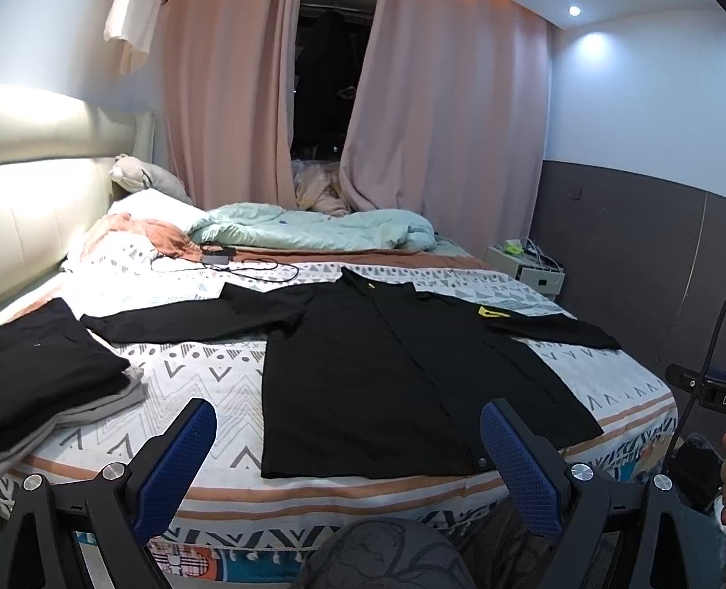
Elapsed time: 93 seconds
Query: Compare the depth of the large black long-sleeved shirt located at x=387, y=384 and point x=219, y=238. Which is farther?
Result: point x=219, y=238
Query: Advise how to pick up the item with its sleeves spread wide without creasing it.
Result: Grip gently at both shoulders and lift slowly
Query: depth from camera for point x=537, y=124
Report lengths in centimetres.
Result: about 192 centimetres
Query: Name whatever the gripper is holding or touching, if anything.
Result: Nothing; the jaws are empty
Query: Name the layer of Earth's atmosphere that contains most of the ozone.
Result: The stratosphere
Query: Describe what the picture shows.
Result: A black long-sleeved shirt lies spread out on a patterned bed in a room with pink curtains, with folded clothes to the left and open gripper jaws in front.
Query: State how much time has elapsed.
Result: 93 seconds
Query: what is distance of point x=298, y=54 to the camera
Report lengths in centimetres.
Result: about 176 centimetres
